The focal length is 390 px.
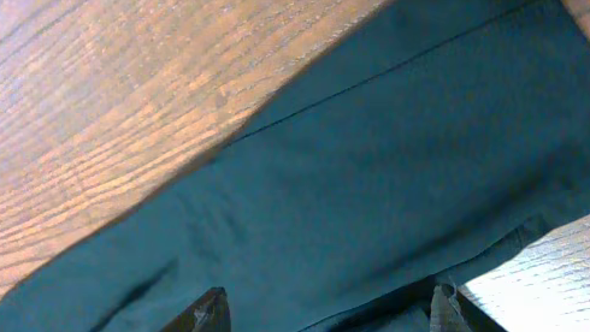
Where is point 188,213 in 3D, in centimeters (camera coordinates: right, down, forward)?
(-7.0, 3.1, 26.4)

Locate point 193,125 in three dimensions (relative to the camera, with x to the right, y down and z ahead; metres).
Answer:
(-0.062, -0.025, 0.246)

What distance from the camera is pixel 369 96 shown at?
19.6cm

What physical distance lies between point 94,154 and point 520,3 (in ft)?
0.904

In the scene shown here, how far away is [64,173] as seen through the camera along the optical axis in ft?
0.997

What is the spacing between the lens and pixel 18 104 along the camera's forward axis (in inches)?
12.01

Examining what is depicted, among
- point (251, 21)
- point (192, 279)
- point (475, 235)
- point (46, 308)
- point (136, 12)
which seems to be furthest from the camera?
point (46, 308)

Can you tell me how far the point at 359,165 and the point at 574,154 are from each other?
100 mm

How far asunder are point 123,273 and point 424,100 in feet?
0.828

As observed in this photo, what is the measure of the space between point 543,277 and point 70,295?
35.0 centimetres

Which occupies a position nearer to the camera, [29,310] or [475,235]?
[475,235]

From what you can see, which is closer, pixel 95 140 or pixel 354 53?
pixel 354 53

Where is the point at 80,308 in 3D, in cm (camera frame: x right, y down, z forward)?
(-17.8, 11.9, 33.7)

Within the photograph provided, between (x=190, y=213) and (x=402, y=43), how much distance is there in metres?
0.169

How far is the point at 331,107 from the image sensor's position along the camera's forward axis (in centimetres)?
20.6

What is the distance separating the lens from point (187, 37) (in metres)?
0.232

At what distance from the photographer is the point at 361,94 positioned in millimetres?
198

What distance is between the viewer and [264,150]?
0.229 m

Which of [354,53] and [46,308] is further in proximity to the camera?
[46,308]

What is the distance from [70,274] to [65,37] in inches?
7.34

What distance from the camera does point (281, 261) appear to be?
243 millimetres

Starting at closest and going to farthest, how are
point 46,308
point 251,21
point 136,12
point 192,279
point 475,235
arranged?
point 475,235
point 251,21
point 136,12
point 192,279
point 46,308

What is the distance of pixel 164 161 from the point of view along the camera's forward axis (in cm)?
26.2
